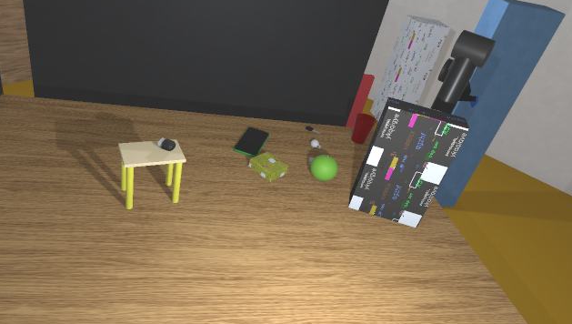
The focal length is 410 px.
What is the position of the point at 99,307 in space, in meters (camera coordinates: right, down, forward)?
(-0.333, 0.259, 0.732)

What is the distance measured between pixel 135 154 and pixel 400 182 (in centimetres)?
64.6

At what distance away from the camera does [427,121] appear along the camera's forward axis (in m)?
0.965

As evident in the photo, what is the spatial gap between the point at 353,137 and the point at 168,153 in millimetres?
713

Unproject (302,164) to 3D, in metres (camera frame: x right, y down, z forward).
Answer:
(0.049, 0.007, 1.257)

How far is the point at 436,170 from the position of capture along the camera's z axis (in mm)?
1026

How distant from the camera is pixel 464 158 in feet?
8.440

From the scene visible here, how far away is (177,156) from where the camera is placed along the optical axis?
0.933 m

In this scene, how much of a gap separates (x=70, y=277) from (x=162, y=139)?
34.3 centimetres

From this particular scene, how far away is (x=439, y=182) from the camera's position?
1041 millimetres

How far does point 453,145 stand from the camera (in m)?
0.984

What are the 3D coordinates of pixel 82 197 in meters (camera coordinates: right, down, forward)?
(-0.470, 0.081, 0.939)

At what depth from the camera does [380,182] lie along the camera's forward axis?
3.520 feet

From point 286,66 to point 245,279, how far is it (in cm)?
106.4

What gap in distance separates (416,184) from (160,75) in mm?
1074

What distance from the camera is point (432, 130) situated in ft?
3.196

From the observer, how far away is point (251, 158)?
1171 millimetres
